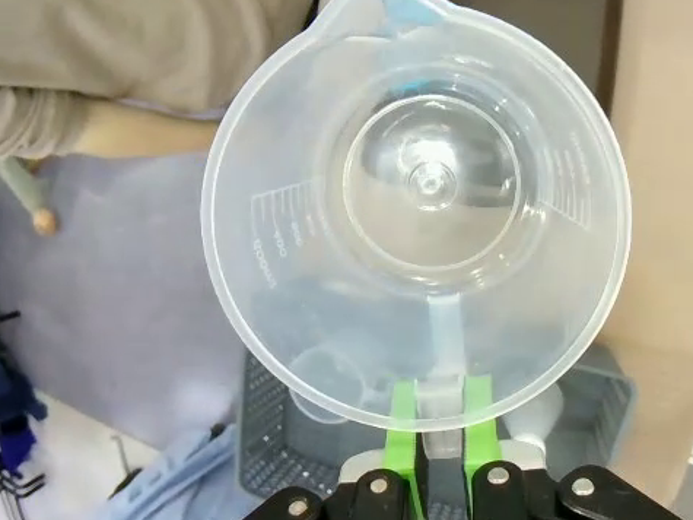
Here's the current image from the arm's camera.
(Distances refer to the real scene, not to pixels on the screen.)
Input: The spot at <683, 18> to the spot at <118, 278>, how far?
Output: Around 208cm, point to point.
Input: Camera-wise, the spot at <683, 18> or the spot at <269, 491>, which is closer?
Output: The spot at <683, 18> is closest.
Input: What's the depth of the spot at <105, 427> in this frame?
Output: I'd say 226cm.
